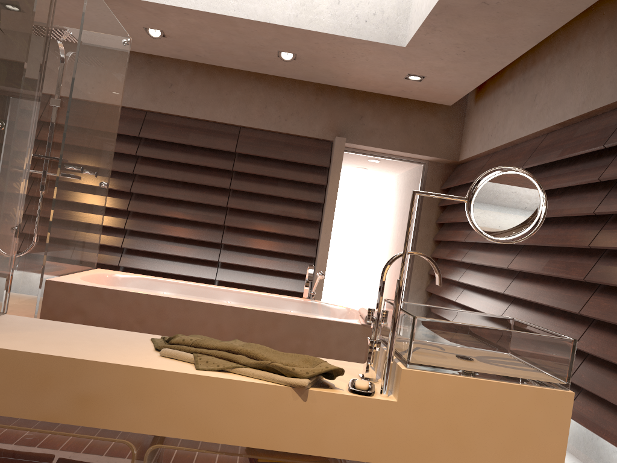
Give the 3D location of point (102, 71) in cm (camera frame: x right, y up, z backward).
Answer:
(-132, 103, -344)

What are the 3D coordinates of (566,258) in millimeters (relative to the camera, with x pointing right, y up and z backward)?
(1601, -166, -3314)

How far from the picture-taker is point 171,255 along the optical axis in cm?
552

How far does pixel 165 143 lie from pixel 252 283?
169 centimetres

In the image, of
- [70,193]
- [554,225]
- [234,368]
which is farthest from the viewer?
[554,225]

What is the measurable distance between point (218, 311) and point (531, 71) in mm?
3115

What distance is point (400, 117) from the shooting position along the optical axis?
5.66m

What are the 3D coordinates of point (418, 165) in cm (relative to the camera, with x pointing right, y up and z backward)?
(123, 74, -596)

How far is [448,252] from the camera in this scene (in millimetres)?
5433

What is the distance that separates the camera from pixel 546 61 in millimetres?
4019

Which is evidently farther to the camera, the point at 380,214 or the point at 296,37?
the point at 380,214

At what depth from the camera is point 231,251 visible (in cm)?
552

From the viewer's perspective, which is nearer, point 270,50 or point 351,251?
point 270,50

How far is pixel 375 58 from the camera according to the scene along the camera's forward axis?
4.41 meters

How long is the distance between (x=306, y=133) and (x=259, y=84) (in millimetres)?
701

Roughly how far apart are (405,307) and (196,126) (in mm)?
4421

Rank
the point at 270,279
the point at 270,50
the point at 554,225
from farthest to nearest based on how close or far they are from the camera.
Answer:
the point at 270,279, the point at 270,50, the point at 554,225

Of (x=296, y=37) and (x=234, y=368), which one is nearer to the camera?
(x=234, y=368)

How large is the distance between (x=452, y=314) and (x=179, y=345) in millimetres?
805

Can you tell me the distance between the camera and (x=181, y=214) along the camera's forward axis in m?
5.45

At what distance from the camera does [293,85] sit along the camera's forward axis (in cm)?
559

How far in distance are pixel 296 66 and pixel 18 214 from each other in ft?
12.4

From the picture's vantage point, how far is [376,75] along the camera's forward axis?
483cm
